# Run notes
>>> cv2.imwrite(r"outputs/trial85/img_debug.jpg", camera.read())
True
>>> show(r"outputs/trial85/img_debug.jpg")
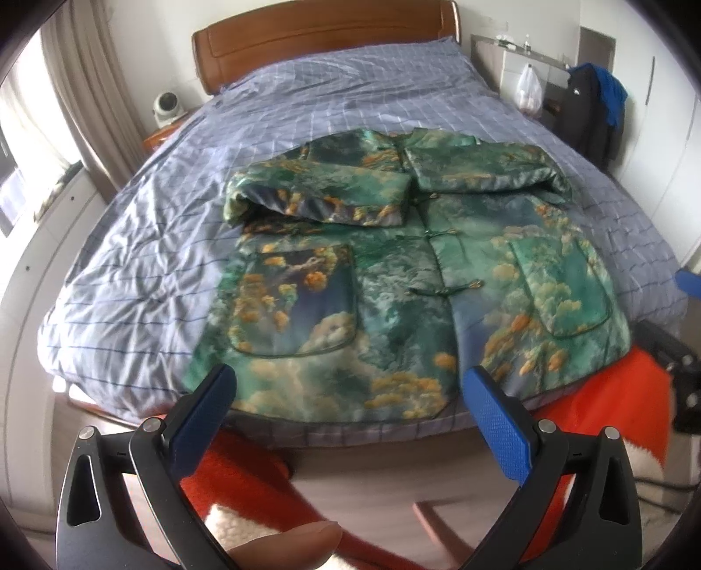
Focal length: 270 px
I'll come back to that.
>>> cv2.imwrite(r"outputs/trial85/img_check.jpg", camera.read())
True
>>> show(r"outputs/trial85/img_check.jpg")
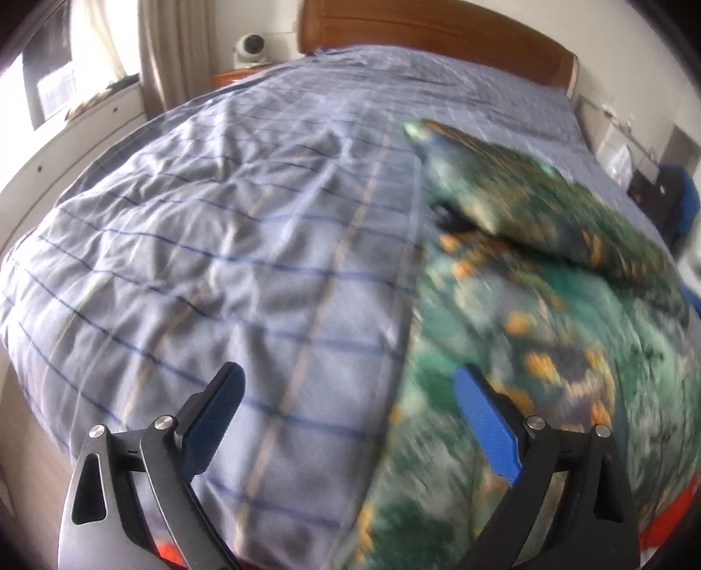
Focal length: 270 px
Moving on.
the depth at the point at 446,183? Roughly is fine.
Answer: 21 cm
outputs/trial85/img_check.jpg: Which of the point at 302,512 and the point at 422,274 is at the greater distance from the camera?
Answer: the point at 422,274
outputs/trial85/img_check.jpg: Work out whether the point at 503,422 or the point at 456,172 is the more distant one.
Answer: the point at 456,172
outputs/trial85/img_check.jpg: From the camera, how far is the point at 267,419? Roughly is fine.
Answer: 13 cm
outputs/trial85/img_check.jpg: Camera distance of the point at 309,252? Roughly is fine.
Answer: 20 cm
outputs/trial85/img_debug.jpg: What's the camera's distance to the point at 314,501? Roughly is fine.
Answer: 57 cm
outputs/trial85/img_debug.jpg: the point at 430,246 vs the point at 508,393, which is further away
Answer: the point at 430,246
